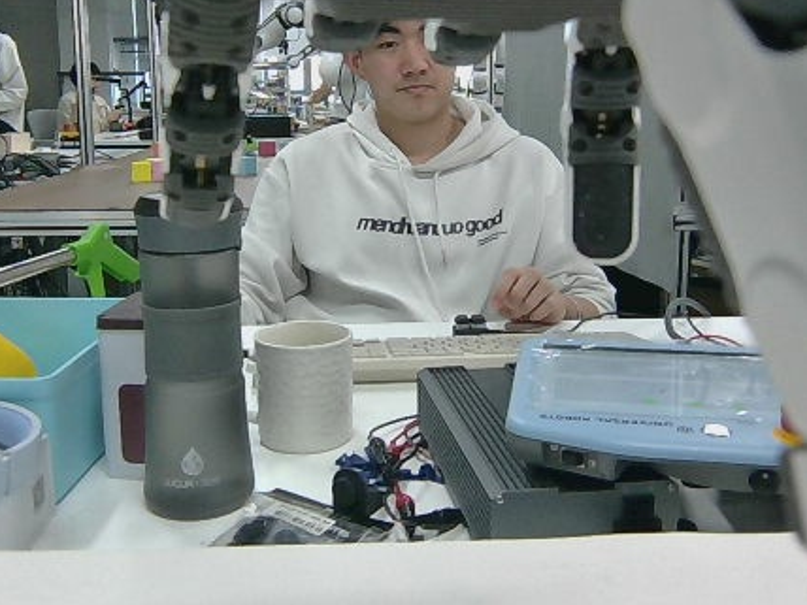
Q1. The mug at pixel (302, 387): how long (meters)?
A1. I make the mug at pixel (302, 387) about 0.119 m.

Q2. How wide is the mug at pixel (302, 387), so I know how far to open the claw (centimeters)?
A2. My estimate is 8.1 cm.

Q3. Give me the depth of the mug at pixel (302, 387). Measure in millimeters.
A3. I'd estimate 718 mm.

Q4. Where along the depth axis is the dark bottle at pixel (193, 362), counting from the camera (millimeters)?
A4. Its depth is about 606 mm.

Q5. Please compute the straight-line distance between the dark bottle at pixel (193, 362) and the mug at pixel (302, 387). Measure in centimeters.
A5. approx 13.5 cm

